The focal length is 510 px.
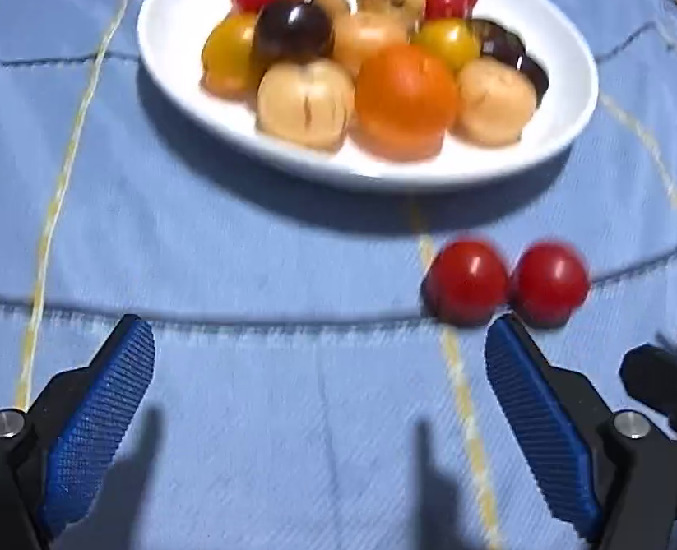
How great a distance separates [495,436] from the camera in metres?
0.169

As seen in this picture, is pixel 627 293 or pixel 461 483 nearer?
pixel 461 483

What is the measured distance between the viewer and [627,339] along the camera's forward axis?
19.4 cm

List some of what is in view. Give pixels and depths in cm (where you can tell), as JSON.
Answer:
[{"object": "white oval plate", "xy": [195, 78]}, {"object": "blue checked cloth", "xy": [244, 242], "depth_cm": 20.0}]

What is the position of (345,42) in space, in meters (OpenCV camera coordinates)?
(0.004, -0.113, 0.228)

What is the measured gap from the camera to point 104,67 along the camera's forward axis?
249 millimetres

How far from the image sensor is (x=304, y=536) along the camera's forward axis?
0.146 m

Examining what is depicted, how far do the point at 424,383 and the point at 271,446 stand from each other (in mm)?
58

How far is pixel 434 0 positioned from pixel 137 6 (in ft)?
0.651

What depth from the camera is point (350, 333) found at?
0.185m

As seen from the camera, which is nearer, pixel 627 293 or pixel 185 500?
pixel 185 500

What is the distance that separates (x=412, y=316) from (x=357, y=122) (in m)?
0.098

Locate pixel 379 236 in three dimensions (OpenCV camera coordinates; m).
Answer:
(0.017, -0.016, 0.209)

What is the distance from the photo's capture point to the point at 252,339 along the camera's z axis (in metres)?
0.179

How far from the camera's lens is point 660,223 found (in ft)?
0.746

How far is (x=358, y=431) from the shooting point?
0.166 meters

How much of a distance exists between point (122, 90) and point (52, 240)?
9.9cm

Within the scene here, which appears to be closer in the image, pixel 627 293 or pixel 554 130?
pixel 627 293
